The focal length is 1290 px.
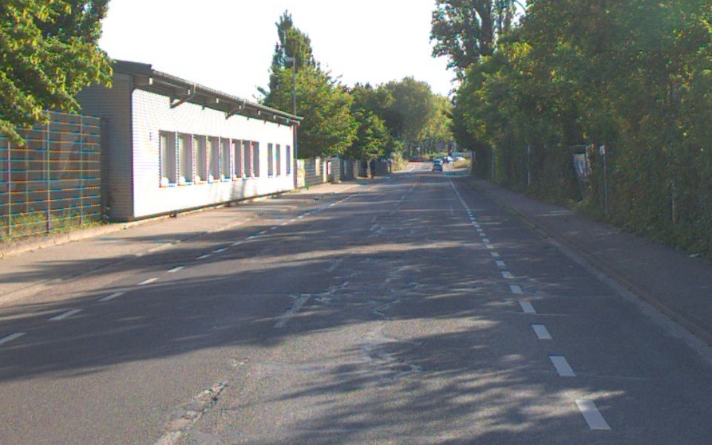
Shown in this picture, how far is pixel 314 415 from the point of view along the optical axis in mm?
7831

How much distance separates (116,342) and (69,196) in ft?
73.1

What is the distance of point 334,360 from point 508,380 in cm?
158

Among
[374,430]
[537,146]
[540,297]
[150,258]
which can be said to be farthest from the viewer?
[537,146]

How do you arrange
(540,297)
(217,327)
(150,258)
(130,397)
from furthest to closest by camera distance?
(150,258), (540,297), (217,327), (130,397)

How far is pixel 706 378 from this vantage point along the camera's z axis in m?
9.12

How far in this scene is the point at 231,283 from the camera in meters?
16.5

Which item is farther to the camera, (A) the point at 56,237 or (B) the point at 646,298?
(A) the point at 56,237

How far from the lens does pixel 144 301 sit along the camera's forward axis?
48.2 feet

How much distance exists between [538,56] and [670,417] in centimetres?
2728

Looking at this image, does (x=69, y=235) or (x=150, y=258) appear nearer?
(x=150, y=258)

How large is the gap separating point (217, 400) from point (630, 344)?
156 inches

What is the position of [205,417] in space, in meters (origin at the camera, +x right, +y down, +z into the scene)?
(-0.90, 1.11, 7.92)

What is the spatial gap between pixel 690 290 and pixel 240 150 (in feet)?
122

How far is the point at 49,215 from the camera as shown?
27.7 meters

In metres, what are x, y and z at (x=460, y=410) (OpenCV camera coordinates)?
(0.64, 1.09, 7.91)

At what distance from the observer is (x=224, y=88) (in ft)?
143

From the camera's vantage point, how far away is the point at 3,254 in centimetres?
2289

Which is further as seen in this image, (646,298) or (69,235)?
(69,235)

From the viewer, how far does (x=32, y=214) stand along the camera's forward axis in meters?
29.4

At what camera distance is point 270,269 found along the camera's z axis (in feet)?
60.4

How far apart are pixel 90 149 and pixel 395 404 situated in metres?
25.9

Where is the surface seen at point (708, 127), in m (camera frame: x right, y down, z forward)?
(5.85, -1.50, 21.03)
